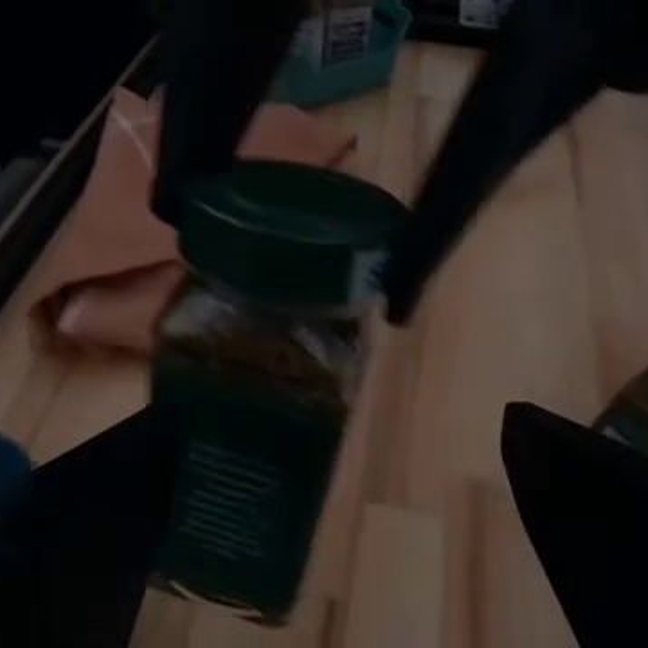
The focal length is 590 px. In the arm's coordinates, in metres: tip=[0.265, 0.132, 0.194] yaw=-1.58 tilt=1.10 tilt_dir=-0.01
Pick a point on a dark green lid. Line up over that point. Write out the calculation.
Dark green lid: at (287, 231)
Going straight down, the gripper lands at: (347, 431)
Error right in the image ≈ -0.011 m
Error up in the image ≈ 0.018 m
Image right, in the arm's axes = (cos(yaw), sin(yaw)) = (cos(-1.58), sin(-1.58)) = (-0.009, -1.000)
Image up, in the arm's axes = (-sin(yaw), cos(yaw)) = (1.000, -0.009)
Move = error right × image right + error up × image up = -0.011 × (-0.009, -1.000) + 0.018 × (1.000, -0.009) = (0.018, 0.011) m
New position = tip + move = (0.265, 0.132) + (0.018, 0.011) = (0.283, 0.143) m
Distance to move = √(0.018² + 0.011²) = 0.021 m
Lined up before moving (within 0.02 m)? 0.021 ≥ 0.02, so no
